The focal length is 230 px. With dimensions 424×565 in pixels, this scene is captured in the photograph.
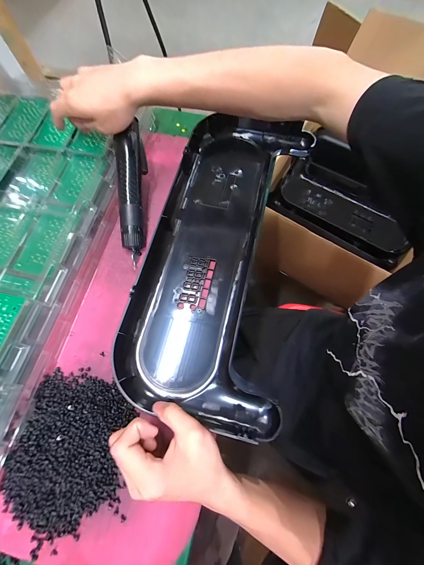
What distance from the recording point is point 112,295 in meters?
0.34

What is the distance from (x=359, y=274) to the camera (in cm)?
64.2

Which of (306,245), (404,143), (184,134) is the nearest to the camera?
(404,143)

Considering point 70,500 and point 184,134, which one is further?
point 184,134

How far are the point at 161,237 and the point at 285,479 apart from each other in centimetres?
47.0

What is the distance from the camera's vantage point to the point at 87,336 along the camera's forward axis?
322 millimetres

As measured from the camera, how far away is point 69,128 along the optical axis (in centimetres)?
37.7

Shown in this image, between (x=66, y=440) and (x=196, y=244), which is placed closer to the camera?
(x=66, y=440)

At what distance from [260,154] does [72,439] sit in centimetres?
50.7

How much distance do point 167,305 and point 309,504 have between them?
31.1cm

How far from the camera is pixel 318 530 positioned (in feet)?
0.89

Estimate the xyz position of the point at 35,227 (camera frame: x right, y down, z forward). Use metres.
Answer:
(-0.256, -0.080, 0.338)

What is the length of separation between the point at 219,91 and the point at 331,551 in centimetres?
54.0

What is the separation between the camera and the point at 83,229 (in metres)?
0.33

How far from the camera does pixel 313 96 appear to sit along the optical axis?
0.26 m

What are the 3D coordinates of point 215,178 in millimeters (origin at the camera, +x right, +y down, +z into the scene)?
(7, -185, 415)

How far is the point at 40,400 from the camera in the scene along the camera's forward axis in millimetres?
284

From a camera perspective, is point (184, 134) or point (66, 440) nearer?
point (66, 440)

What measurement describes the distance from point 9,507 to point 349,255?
2.513ft

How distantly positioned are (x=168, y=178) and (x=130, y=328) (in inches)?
10.73

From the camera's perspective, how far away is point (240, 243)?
36.0cm

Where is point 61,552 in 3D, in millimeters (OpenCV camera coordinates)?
(-154, 277, 239)

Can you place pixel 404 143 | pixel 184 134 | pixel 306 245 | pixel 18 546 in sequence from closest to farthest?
1. pixel 404 143
2. pixel 18 546
3. pixel 184 134
4. pixel 306 245
